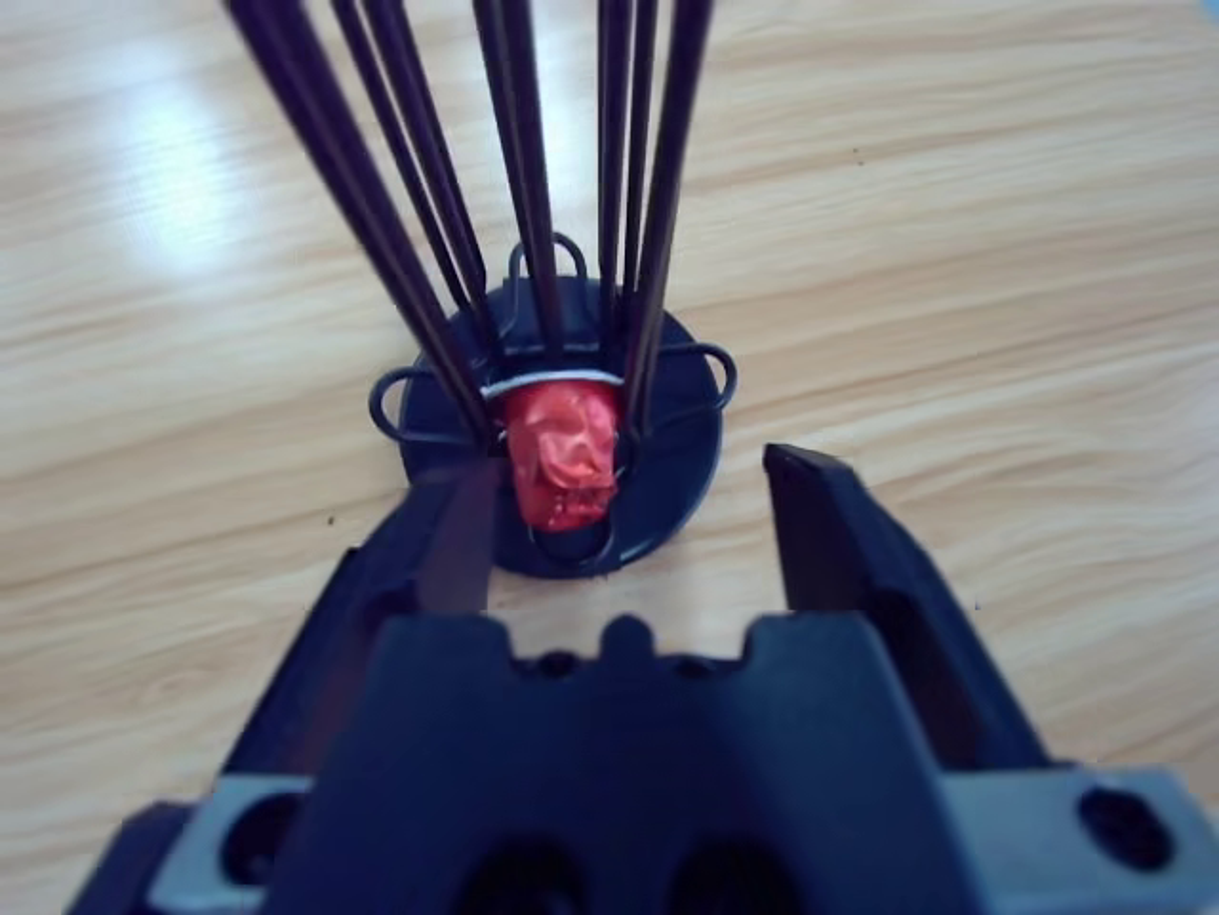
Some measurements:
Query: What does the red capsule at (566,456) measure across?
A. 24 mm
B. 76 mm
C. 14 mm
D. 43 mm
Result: A.
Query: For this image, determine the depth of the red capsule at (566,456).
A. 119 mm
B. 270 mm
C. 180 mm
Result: A.
